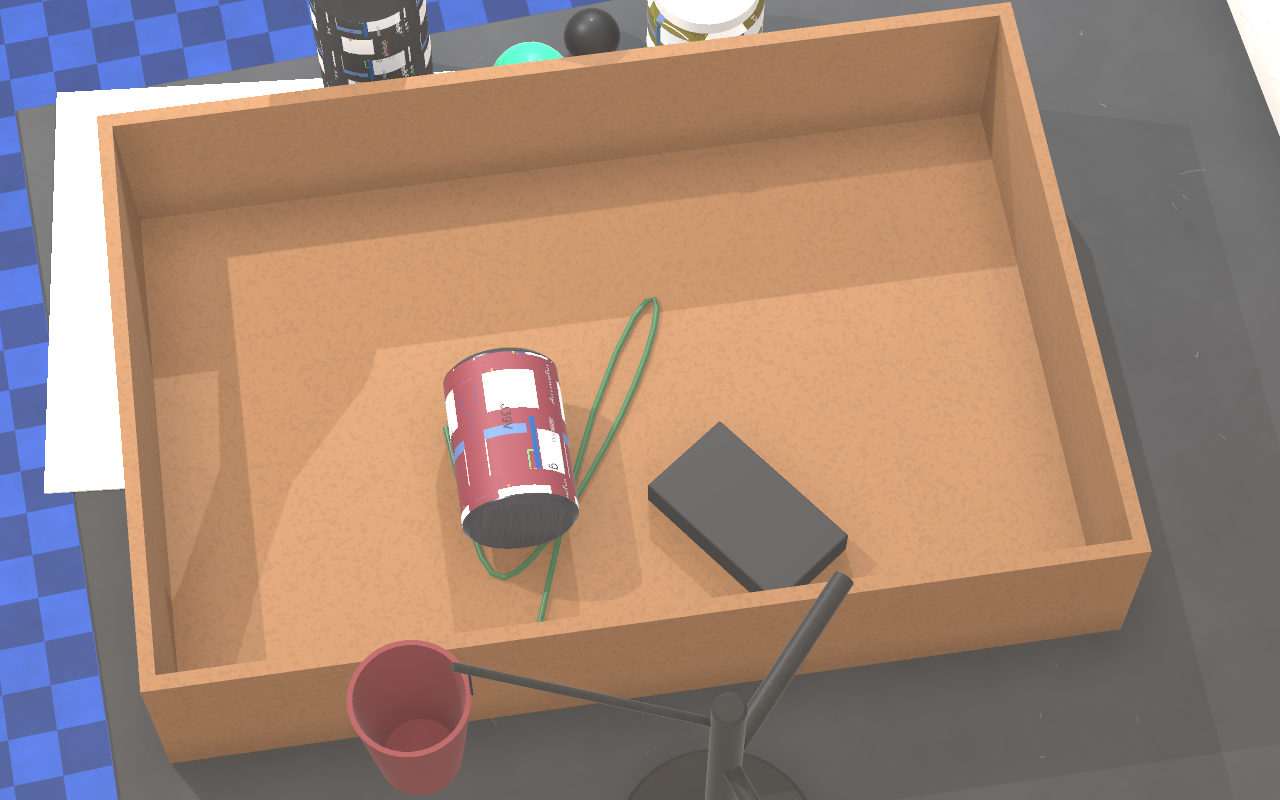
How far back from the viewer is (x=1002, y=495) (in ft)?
5.978

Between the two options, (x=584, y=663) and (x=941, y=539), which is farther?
(x=941, y=539)

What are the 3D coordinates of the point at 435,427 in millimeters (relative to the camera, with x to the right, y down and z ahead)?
(-134, 18, 1843)

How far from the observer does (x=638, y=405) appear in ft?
6.073

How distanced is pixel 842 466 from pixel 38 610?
114.3cm

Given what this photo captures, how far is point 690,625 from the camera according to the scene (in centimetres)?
167.0

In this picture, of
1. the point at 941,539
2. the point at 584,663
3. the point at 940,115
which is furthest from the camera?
the point at 940,115

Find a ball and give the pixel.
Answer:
(591, 32)

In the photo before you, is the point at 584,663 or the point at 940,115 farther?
the point at 940,115

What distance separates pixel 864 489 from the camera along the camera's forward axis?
1.824m

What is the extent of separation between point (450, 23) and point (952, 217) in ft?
3.990

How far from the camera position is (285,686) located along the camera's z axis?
1.659 meters

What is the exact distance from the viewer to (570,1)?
3.039 metres

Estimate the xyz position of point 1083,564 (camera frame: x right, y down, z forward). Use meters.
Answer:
(0.264, 0.098, 1.678)

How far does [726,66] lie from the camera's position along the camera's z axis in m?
1.857

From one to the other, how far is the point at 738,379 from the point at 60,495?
1113 millimetres

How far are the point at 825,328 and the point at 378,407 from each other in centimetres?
30.1

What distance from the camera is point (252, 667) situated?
164.1cm
